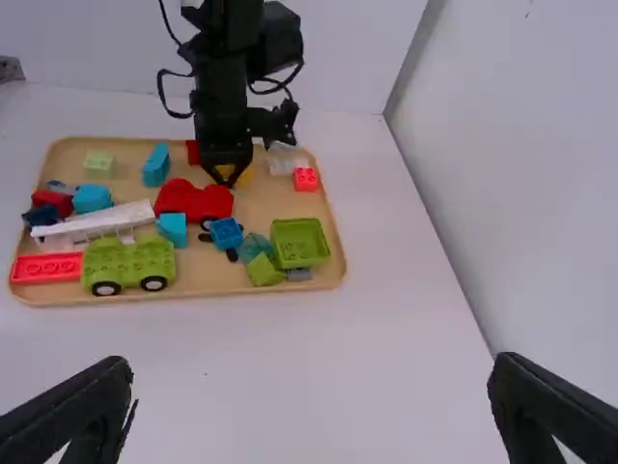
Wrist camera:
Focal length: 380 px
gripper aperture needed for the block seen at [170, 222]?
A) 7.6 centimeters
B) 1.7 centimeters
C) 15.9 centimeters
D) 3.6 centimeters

D

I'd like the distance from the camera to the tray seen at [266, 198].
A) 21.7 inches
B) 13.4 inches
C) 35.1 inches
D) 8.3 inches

A

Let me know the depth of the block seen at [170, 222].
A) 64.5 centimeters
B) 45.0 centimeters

B

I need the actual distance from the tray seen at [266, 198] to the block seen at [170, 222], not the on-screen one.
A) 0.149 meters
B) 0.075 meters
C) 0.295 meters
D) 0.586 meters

A

